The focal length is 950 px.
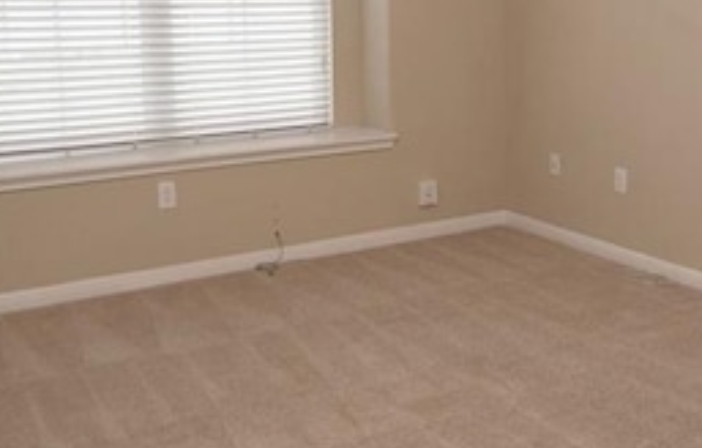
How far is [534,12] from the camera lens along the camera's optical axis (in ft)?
15.1

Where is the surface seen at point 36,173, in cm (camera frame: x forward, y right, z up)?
(394, -117, 20)

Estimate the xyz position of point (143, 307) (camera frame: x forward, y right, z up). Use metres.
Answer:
(4.00, -0.79, -0.32)

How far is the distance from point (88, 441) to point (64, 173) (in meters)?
1.43

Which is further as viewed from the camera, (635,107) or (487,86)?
(487,86)

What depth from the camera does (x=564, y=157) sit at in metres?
4.58

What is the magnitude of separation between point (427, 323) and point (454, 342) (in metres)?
0.23

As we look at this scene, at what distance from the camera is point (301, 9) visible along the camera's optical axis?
4584 mm

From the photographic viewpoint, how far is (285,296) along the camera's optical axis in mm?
4034

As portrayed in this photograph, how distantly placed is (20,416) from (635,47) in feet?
9.00

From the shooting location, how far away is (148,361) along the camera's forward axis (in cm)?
343

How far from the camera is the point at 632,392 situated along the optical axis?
9.65 ft

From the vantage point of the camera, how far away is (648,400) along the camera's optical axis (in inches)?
113

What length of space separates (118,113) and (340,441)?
6.88 ft

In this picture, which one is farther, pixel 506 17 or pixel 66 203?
pixel 506 17

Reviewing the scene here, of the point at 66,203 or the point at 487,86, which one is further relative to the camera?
the point at 487,86

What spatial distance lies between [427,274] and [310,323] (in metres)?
0.74

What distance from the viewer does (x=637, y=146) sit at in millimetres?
4100

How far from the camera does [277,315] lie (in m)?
3.81

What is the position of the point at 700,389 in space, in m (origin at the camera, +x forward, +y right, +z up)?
(2.92, 1.12, -0.53)

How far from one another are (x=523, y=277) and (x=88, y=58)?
6.69ft
